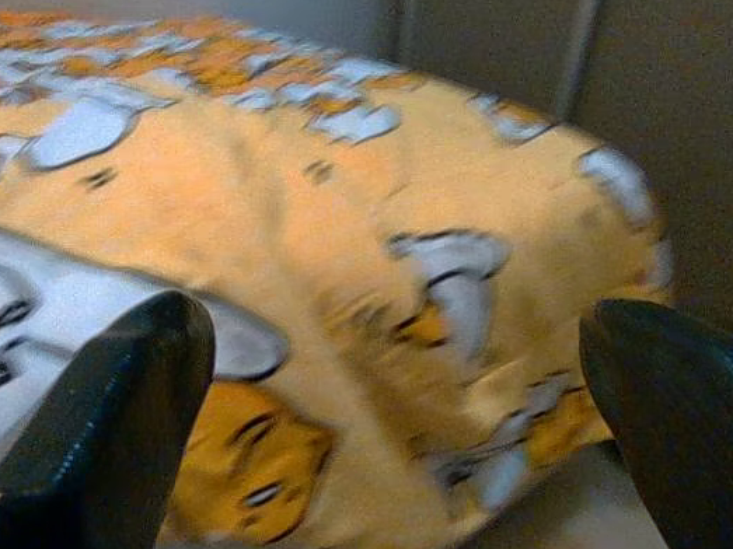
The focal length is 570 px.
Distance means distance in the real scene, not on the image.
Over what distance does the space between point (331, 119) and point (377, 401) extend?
1.268ft

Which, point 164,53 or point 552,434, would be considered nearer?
point 552,434

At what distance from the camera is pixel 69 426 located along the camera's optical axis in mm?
62

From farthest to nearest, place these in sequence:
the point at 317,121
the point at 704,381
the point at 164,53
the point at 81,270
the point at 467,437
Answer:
1. the point at 164,53
2. the point at 317,121
3. the point at 467,437
4. the point at 81,270
5. the point at 704,381

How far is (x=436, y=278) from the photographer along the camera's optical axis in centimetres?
52.7

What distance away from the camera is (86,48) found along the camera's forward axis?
3.297 feet

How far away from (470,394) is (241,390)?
0.232m

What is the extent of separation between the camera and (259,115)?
0.551m

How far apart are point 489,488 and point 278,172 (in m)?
0.419

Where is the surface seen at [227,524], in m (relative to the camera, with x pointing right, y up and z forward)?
(-0.096, -0.173, 0.396)

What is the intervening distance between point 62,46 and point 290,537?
97.2cm

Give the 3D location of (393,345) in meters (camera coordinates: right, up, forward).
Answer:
(0.021, -0.057, 0.466)

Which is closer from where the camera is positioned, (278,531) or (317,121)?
(278,531)

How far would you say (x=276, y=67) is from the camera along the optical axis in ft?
3.087

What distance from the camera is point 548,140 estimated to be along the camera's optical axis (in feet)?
2.442

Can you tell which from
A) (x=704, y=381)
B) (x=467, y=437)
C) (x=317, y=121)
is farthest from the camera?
(x=317, y=121)

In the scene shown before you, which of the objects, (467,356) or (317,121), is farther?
(317,121)

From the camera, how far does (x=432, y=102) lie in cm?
82.2

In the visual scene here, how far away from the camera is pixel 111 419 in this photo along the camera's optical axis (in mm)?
64

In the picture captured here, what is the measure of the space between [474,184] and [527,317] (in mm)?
153

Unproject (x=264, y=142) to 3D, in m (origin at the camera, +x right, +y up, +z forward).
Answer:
(-0.091, 0.117, 0.503)

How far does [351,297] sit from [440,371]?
0.107m

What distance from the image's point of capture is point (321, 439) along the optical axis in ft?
1.410
